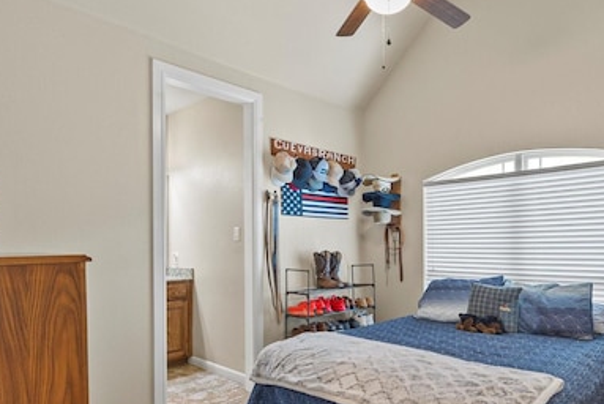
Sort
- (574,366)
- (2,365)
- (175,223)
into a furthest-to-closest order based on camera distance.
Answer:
(175,223)
(574,366)
(2,365)

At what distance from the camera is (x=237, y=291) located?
13.5 ft

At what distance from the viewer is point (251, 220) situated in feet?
12.6

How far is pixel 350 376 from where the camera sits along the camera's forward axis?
6.30 feet

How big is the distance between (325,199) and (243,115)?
1.05 m

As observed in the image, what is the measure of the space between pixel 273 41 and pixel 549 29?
2165 millimetres

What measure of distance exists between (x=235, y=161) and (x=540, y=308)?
286cm

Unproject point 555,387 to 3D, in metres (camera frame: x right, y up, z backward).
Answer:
(1.02, -0.74, -1.60)

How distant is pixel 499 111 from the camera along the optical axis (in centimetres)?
366

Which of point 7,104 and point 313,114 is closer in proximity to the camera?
point 7,104

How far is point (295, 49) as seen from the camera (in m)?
3.90

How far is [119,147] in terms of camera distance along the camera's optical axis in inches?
124

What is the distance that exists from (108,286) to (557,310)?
291cm

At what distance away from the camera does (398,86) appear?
4.48 meters

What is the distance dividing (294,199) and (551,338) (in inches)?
94.4

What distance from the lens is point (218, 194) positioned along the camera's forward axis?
4418 mm

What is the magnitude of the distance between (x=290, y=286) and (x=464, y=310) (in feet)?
5.21

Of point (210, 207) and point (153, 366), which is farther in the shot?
point (210, 207)

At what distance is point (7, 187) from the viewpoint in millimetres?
2693

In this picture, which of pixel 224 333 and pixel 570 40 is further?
pixel 224 333

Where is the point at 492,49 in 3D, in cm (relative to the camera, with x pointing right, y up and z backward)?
(162, 127, -373)

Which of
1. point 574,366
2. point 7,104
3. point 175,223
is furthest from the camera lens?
point 175,223

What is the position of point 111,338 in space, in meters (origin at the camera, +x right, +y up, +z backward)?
(-1.23, -0.90, -2.98)
